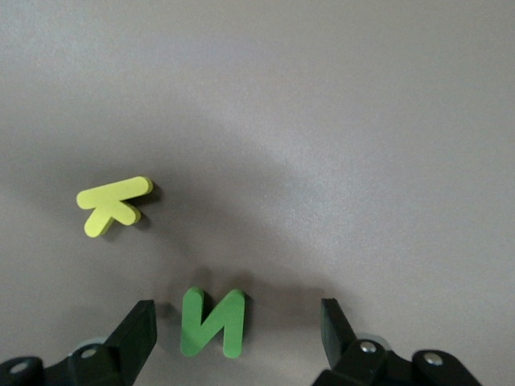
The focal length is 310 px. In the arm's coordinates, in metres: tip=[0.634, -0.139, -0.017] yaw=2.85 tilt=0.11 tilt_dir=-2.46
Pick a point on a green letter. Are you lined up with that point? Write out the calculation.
Green letter: at (228, 314)
Where the gripper would land: (238, 307)
Error right in the image ≈ -0.004 m
Error up in the image ≈ 0.004 m
Image right, in the arm's axes = (cos(yaw), sin(yaw)) = (cos(2.85), sin(2.85)) = (-0.958, 0.287)
Image up, in the arm's axes = (-sin(yaw), cos(yaw)) = (-0.287, -0.958)
Move = error right × image right + error up × image up = -0.004 × (-0.958, 0.287) + 0.004 × (-0.287, -0.958) = (0.003, -0.005) m
Target = tip + move = (0.634, -0.139) + (0.003, -0.005) = (0.637, -0.144) m
Distance to move = √(0.003² + (-0.005)²) = 0.006 m
Lined up (within 0.02 m)? 0.006 < 0.02, so yes
